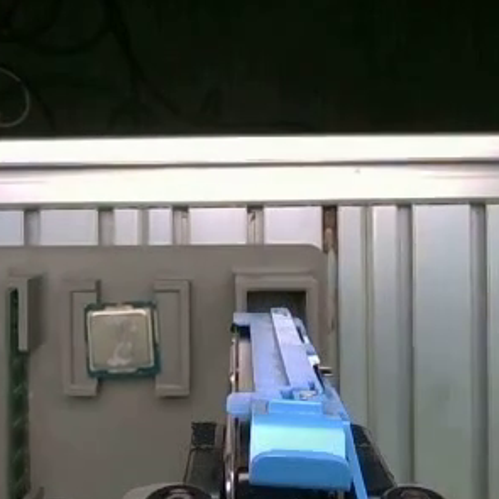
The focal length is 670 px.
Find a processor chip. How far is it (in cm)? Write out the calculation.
Pixel: (122, 335)
Opposite edges: (119, 305), (123, 376)
Size in pixels = √((123 - 119)² + (376 - 305)²) = 71 px
Real size ≈ 3.6 cm
Depth = focal length · real size / size in pixels = 670 · 3.6 / 71 = 34.0 cm
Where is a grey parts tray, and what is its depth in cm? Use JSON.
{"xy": [29, 428], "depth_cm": 34.8}
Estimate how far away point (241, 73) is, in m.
1.195
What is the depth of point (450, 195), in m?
0.359
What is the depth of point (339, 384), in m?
0.360
